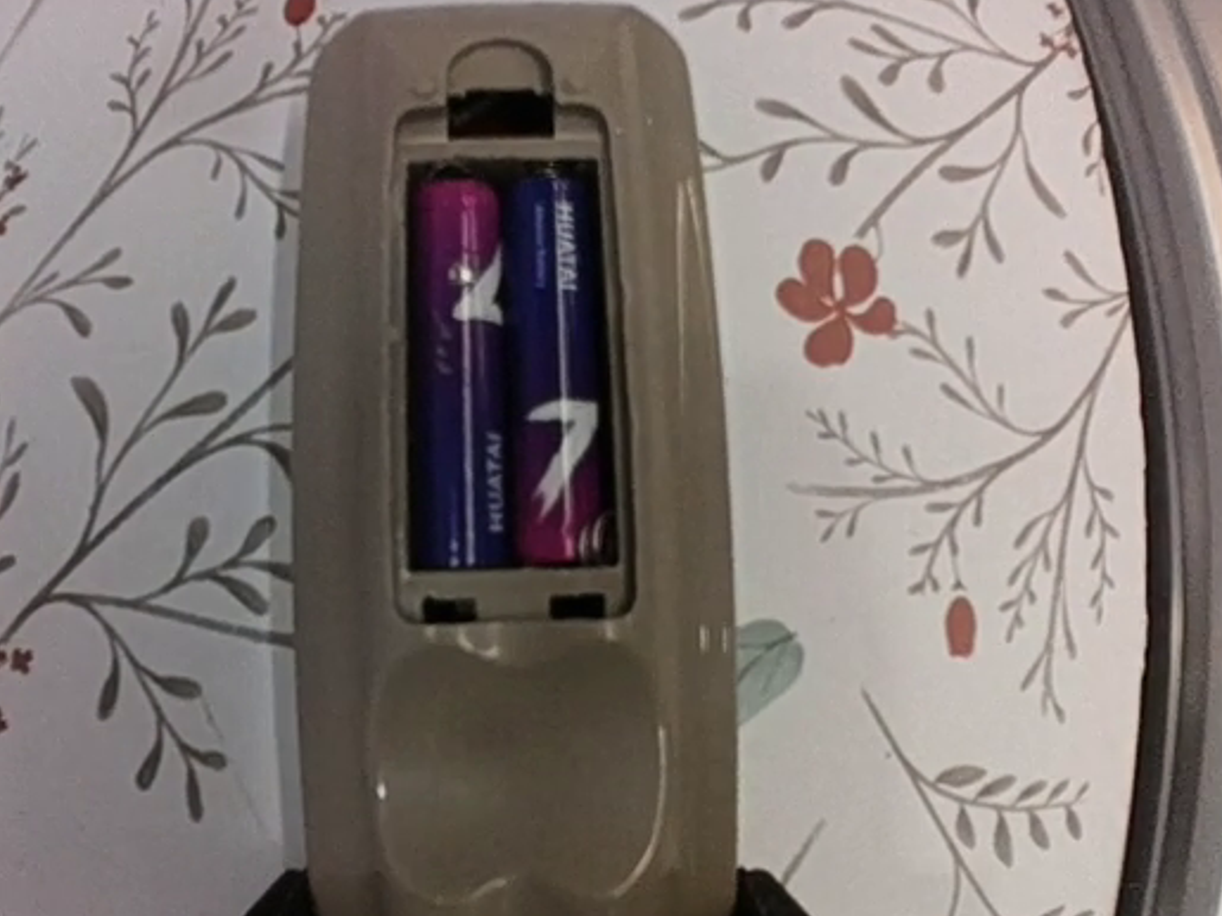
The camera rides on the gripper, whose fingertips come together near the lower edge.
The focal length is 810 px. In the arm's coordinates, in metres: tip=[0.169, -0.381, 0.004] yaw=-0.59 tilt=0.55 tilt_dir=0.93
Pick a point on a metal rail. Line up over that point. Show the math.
Metal rail: pixel (1197, 535)
Spot straight below the gripper: (527, 909)
Offset right in the picture ≈ 0.116 m
Offset up in the picture ≈ 0.046 m
Picture right, in the arm's axes = (cos(yaw), sin(yaw)) = (cos(-0.59), sin(-0.59)) = (0.831, -0.556)
Picture up, in the arm's axes = (-sin(yaw), cos(yaw)) = (0.556, 0.831)
Move = offset right × picture right + offset up × picture up = 0.116 × (0.831, -0.556) + 0.046 × (0.556, 0.831) = (0.122, -0.026) m
Goal = tip + move = (0.169, -0.381) + (0.122, -0.026) = (0.291, -0.407) m
Distance to move = √(0.122² + (-0.026)²) = 0.125 m
Lined up already (within 0.02 m)? 0.125 ≥ 0.02, so no
